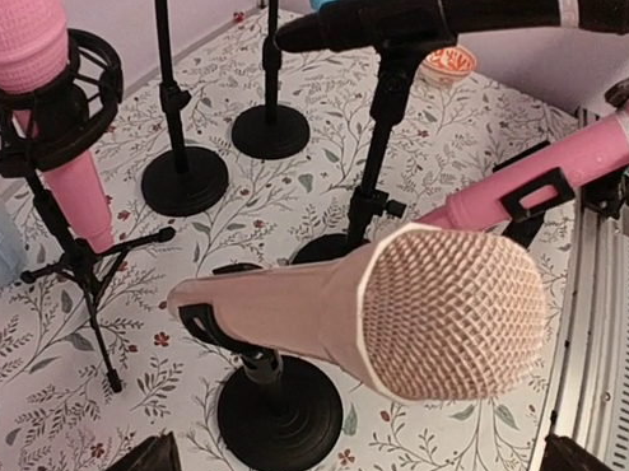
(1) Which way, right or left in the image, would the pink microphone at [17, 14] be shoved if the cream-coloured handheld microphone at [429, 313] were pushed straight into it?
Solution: left
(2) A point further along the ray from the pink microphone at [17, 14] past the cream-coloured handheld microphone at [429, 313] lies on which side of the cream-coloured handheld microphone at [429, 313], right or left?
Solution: right
